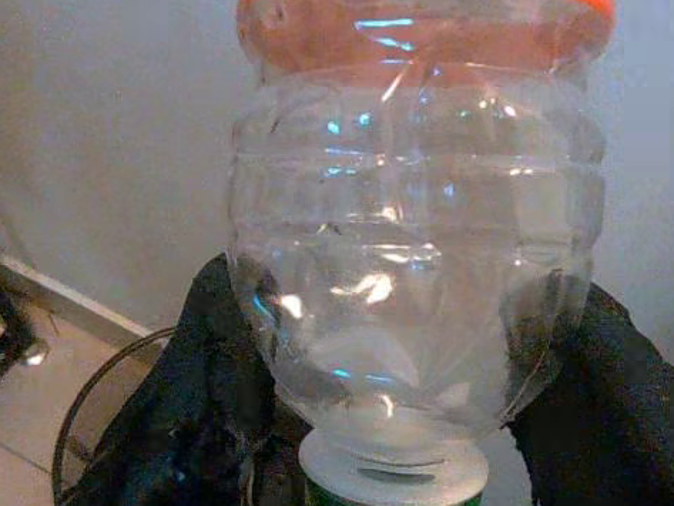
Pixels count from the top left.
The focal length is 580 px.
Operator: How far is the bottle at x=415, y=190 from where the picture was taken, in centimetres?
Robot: 6.9 centimetres
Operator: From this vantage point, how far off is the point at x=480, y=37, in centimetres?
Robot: 6.5 centimetres
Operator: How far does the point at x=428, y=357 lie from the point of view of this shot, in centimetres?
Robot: 7.1 centimetres
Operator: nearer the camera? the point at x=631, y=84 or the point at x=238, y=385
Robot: The point at x=238, y=385
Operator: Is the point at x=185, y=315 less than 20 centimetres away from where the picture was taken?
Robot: Yes
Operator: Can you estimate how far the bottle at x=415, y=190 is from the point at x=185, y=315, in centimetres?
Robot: 3.5 centimetres
